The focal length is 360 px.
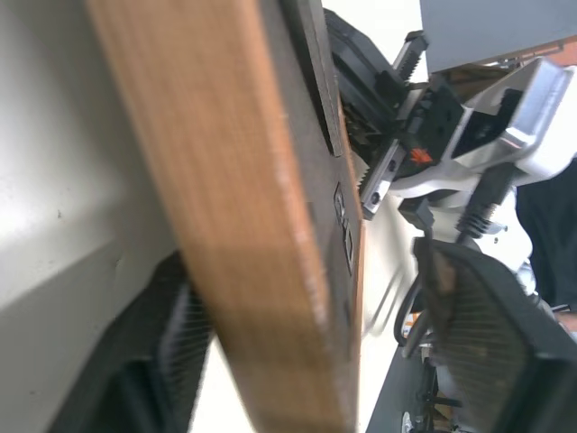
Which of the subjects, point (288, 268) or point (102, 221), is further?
point (102, 221)

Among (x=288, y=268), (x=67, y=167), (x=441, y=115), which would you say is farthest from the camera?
(x=441, y=115)

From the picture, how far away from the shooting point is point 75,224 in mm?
82

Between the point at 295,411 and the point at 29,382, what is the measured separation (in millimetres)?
56

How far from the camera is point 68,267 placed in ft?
0.263

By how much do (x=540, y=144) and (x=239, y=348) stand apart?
15.3 centimetres

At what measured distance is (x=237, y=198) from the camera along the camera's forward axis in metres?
0.059

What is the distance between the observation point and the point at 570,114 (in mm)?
149

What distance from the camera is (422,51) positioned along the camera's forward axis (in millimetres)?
208

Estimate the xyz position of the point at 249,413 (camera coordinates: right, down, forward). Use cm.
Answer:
(-0.9, 4.3, 7.8)

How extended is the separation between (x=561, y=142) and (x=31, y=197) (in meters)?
0.190

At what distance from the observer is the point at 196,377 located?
69mm

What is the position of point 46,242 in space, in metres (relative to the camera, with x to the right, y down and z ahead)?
(-0.053, 0.005, 0.077)

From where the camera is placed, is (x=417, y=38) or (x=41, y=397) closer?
(x=41, y=397)

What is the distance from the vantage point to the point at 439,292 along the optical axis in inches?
3.31

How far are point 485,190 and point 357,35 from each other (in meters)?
0.095

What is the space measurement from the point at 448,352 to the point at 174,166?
2.83 inches

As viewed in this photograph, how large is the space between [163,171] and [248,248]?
20 mm

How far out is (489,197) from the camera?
0.556ft

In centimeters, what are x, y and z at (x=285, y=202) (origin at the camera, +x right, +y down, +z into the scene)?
(-0.1, -0.2, 5.7)

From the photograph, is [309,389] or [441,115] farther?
[441,115]

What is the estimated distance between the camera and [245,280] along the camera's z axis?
6.2 cm

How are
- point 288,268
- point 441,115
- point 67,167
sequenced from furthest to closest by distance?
point 441,115 → point 67,167 → point 288,268
